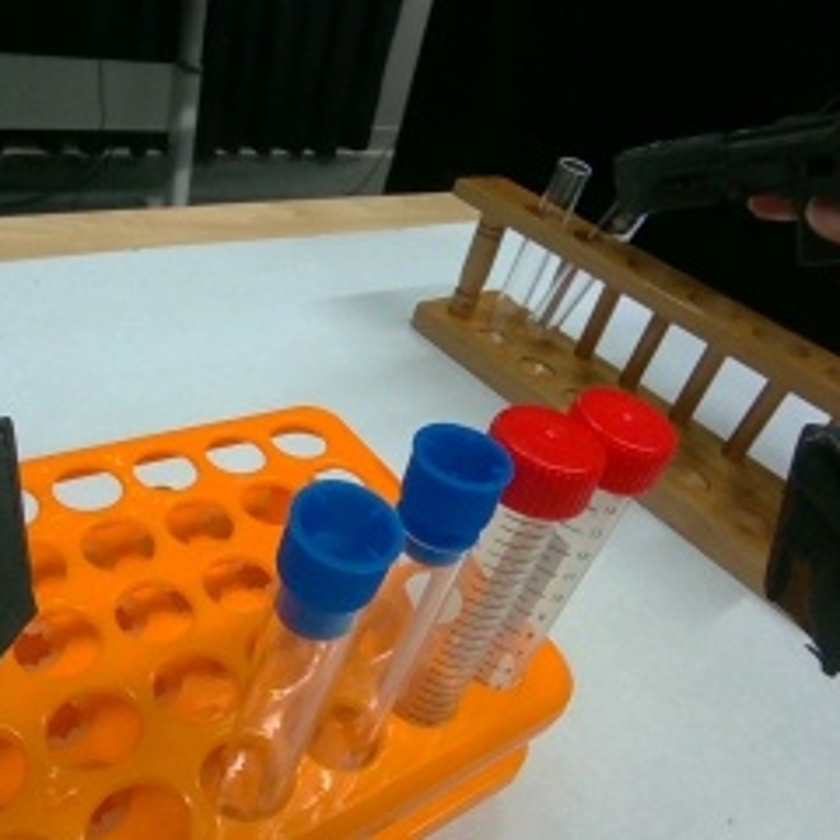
Question: From the point of view of a person staring straight into this camera, is the wooden tube rack at [715, 498] toward their left or right?
Answer: Left.

Question: Gust hitting the wooden tube rack at [715, 498] on its centre-facing side: would it move left or right in the photo?
Answer: Right.

